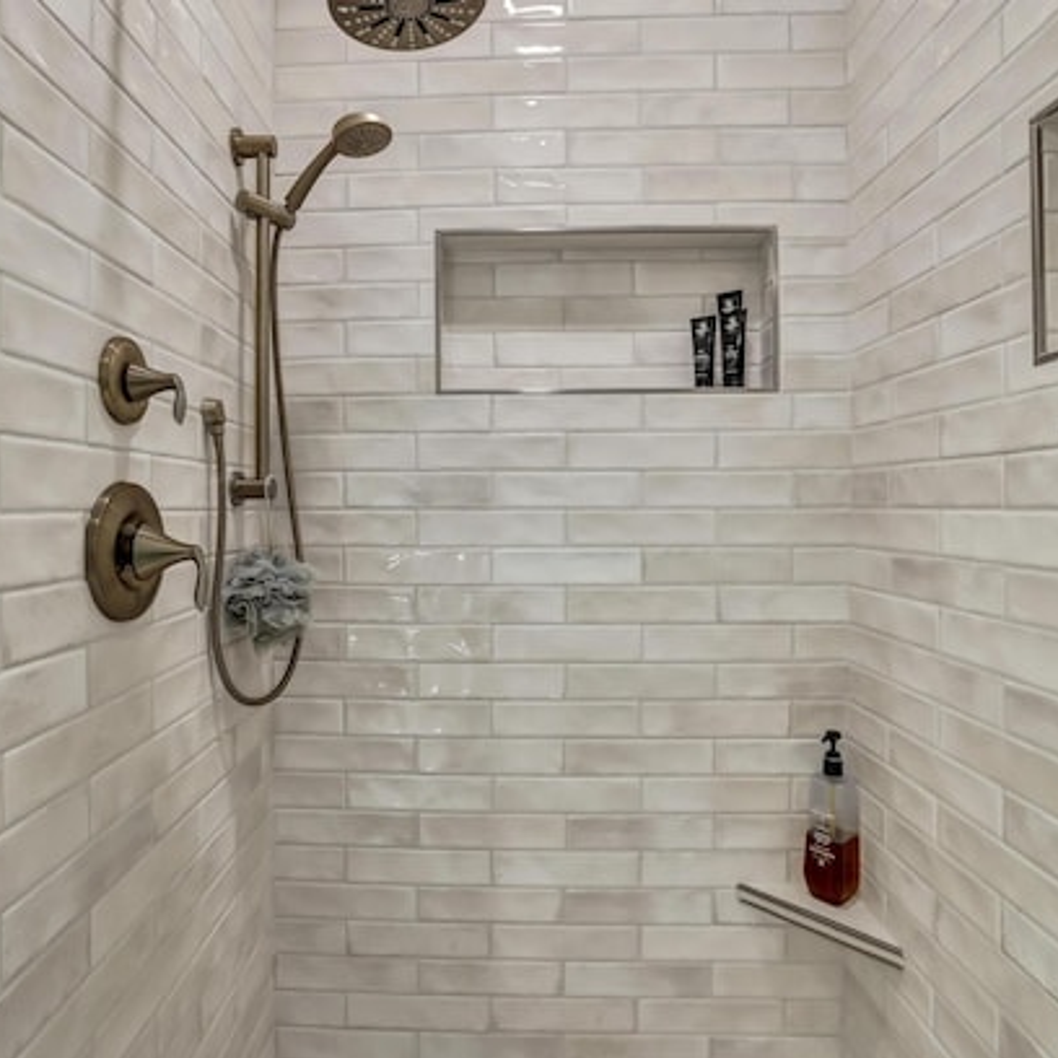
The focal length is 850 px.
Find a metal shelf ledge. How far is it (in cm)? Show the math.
Pixel: (825, 919)
Edge pixels: (737, 885), (906, 958)
Size in pixels = √((906 - 737)² + (958 - 885)²) = 184 px
Physical size ≈ 27.1 cm
Depth = focal length × physical size / size in pixels = 850 × 27.1 / 184 = 125.2 cm
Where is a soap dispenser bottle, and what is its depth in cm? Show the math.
Pixel: (833, 831)
Edge pixels: (833, 732), (833, 903)
Size in pixels = 903 - 732 = 171 px
Physical size ≈ 26.2 cm
Depth = focal length × physical size / size in pixels = 850 × 26.2 / 171 = 130.2 cm
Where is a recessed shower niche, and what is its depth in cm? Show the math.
Pixel: (602, 309)
Edge pixels: (436, 312), (776, 304)
Size in pixels = √((776 - 436)² + (312 - 304)²) = 340 px
Physical size ≈ 57.0 cm
Depth = focal length × physical size / size in pixels = 850 × 57.0 / 340 = 142.5 cm
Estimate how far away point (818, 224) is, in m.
1.351
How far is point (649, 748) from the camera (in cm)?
135.9
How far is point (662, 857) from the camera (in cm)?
136.1
